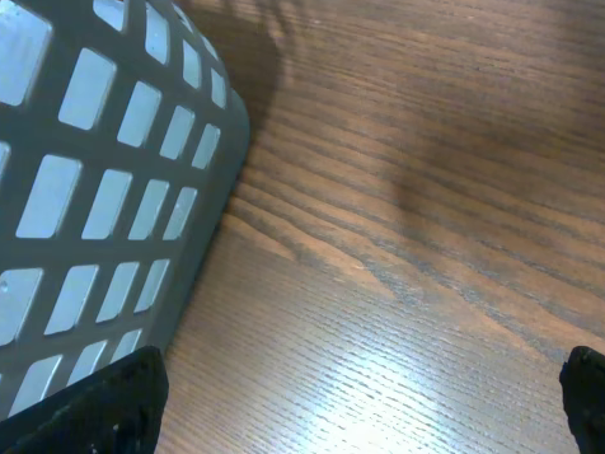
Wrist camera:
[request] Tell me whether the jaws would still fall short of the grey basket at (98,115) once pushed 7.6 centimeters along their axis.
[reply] no
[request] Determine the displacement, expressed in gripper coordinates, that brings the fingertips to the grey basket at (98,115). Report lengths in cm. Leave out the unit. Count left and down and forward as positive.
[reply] +7.6, -4.8, +5.2
